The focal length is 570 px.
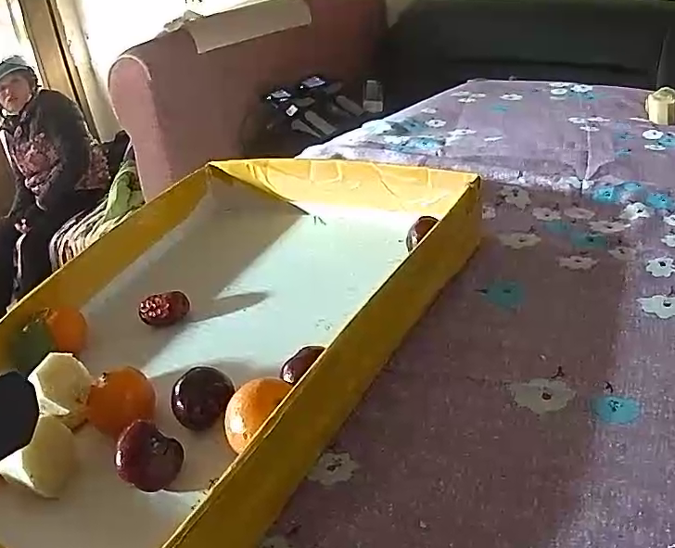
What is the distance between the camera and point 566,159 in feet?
1.52

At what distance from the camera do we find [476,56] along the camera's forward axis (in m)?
1.56

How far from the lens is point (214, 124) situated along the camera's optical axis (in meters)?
1.44

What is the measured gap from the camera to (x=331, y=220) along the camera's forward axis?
0.41m

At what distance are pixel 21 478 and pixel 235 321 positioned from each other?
14.7 cm

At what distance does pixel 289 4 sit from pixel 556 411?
1.64m

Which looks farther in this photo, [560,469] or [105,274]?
[105,274]

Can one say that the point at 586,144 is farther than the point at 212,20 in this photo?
No

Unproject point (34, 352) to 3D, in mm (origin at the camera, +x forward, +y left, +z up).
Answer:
(306, 182, -35)

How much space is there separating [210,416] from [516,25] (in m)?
1.56

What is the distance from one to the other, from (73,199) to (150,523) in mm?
2203

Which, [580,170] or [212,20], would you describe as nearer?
[580,170]

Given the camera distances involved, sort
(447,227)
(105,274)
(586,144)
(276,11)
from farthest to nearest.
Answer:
(276,11)
(586,144)
(105,274)
(447,227)

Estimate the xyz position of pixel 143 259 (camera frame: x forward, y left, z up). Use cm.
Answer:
(41.0, 14.4, 1.7)

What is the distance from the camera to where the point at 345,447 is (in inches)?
8.86

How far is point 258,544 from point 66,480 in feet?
0.36

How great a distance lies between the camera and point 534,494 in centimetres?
18.4

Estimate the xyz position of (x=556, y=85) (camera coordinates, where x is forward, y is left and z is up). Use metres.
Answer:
(0.693, -0.274, 0.265)

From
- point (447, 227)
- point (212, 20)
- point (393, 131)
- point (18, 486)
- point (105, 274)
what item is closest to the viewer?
point (18, 486)

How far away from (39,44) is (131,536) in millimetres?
3439

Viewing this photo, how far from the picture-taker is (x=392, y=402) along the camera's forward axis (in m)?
0.24

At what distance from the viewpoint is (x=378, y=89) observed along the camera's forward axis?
170.5cm

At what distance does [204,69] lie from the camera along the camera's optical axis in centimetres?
137.5
